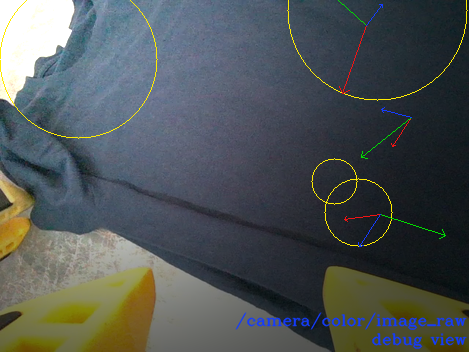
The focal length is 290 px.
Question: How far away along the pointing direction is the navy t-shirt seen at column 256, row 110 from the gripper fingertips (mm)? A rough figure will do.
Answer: 159 millimeters

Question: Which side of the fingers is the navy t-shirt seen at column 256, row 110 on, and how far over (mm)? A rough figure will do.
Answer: Right: 15 millimeters

